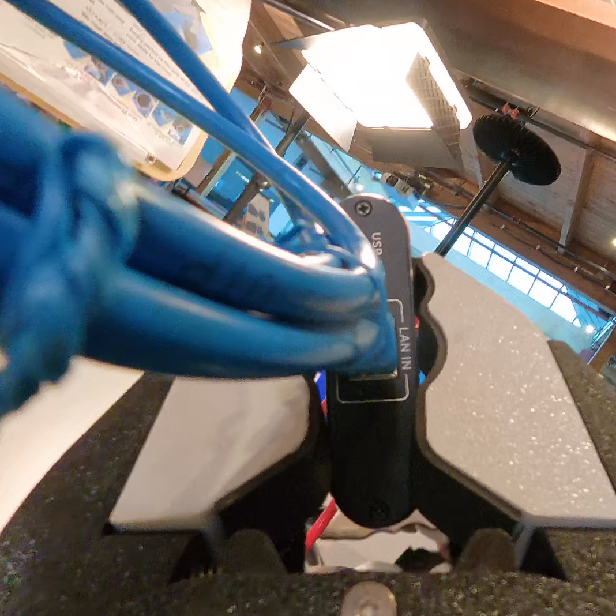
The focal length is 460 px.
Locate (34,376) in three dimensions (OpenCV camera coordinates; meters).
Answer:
(-0.023, 0.006, 0.045)

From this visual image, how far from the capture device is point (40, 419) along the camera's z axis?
319 millimetres

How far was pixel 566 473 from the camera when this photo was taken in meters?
0.064

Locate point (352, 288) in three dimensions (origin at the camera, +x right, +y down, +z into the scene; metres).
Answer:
(0.007, -0.003, 0.068)

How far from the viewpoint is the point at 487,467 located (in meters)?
0.067

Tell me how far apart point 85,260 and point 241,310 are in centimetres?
1.8

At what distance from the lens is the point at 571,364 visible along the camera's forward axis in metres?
0.082

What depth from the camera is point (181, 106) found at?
0.086 metres

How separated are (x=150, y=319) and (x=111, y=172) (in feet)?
0.047

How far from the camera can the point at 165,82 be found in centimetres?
8.6

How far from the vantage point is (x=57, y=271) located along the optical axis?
0.043 m

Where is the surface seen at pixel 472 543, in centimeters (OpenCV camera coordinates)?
(2.1, 3.0, 5.8)

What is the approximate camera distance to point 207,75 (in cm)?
9.2

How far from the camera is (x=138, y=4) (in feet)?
0.291
